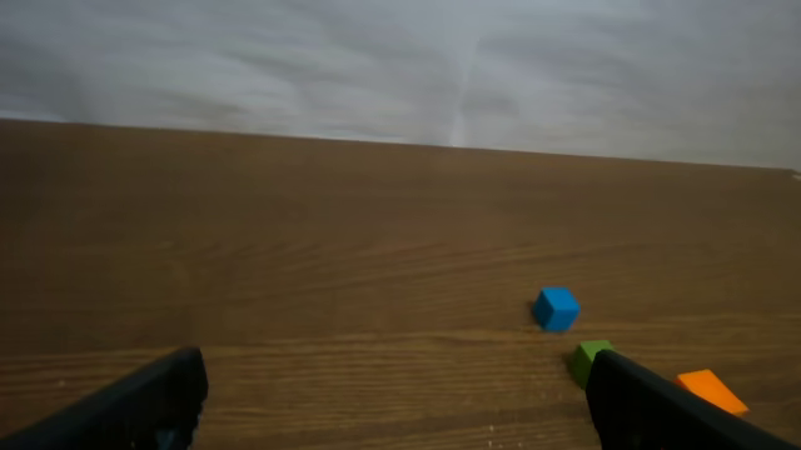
If the orange cube at [698, 381] is tapped gently on its right side as the camera sees it, so it shifts a bit, are the blue cube at [557, 308] and the orange cube at [698, 381] closer together or further apart afterwards?
=> closer together
Seen from the camera, which direction should I sweep my arm to get from the orange cube at [698, 381] over to the blue cube at [557, 308]: left or right?
=> left
After turning the picture upside down, would the blue cube at [557, 308] end up nearer the top edge than the orange cube at [698, 381]?
=> no
